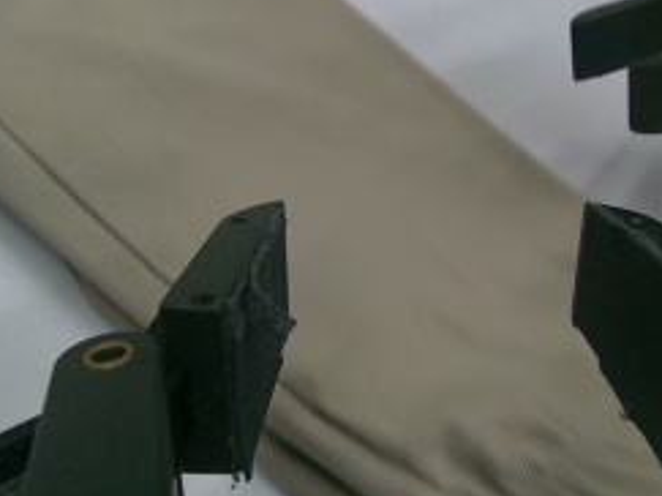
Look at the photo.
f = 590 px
how far away is the surface at (521, 404) from the camera in this shot
=> around 178 millimeters
what depth is the surface at (478, 42) at
=> around 312 millimeters
Camera distance of the surface at (581, 102)?
=> around 307 millimeters
Calculate the distance from the surface at (227, 151) to the surface at (469, 481).
=> around 131 millimeters
Is the surface at (227, 151) nearer to the camera than the surface at (469, 481), or the other way round?
=> the surface at (469, 481)
depth of the surface at (164, 104)
=> around 212 millimeters
In the actual world, the surface at (459, 271) is how far from the surface at (581, 102)?
=> around 161 millimeters
